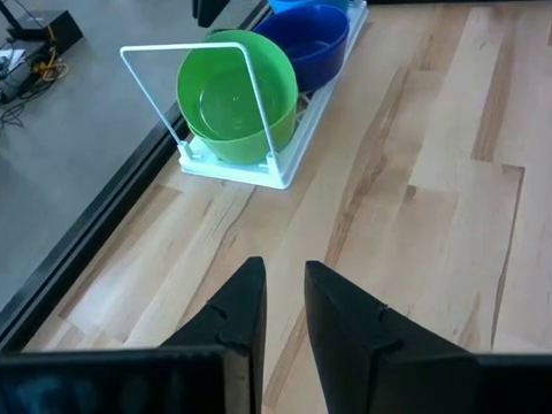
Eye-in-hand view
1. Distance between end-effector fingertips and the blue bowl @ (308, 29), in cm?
44.3cm away.
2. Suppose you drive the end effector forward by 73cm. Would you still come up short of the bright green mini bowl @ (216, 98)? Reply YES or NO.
NO
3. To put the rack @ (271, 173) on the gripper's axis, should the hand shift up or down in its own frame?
It's down in the gripper's frame.
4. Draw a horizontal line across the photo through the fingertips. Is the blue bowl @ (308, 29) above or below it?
In the photo, the blue bowl @ (308, 29) is above the fingertips.
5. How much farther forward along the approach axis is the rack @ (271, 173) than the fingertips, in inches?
Still 10.5in.
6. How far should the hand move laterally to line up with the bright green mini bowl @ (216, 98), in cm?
Just about 5.0cm left.
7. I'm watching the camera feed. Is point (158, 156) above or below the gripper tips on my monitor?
Point (158, 156) appears above the gripper tips in the 2D image.
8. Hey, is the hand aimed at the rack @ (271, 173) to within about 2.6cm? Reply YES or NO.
NO
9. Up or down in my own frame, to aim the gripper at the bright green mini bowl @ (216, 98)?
Shift up.
